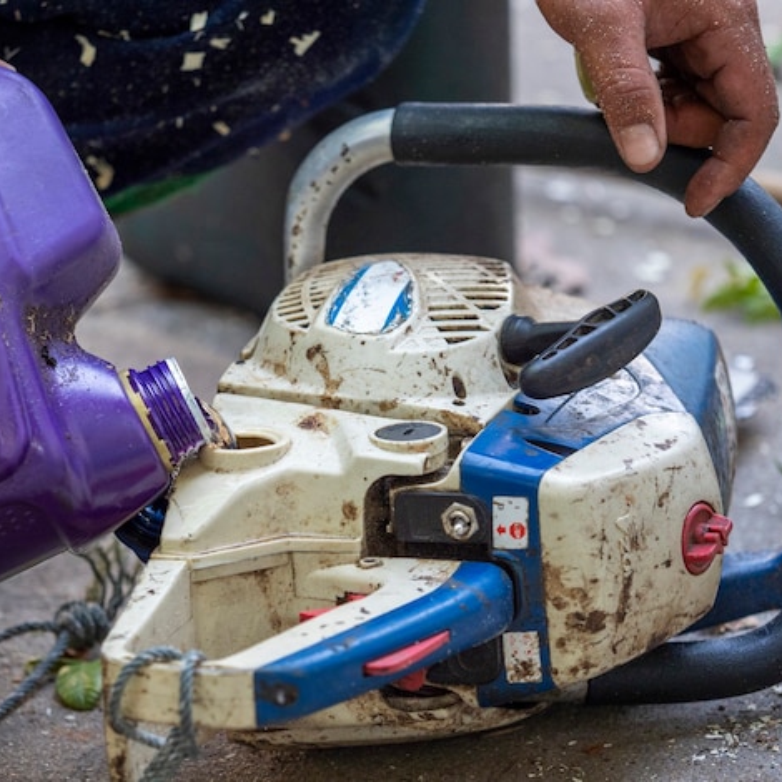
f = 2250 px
Give your best guess for how wide the blue chainsaw trim located at x=380, y=639 is.
2.9 centimeters
Let's figure out how wide the dirty chainsaw housing located at x=430, y=509 is.
24.7 centimeters
